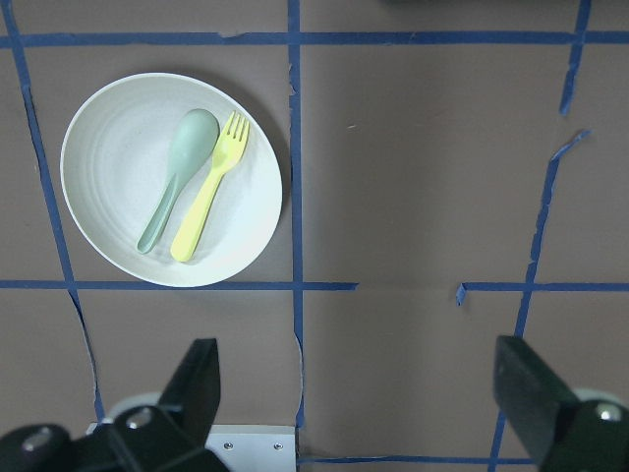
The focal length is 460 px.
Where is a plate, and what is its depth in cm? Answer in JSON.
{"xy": [114, 149], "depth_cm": 42.5}
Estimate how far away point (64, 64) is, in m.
0.398
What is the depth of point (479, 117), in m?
0.409
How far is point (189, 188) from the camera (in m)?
0.437
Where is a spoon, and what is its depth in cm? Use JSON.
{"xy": [195, 137], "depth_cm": 40.2}
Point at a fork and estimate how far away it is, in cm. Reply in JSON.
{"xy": [232, 138], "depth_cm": 40.6}
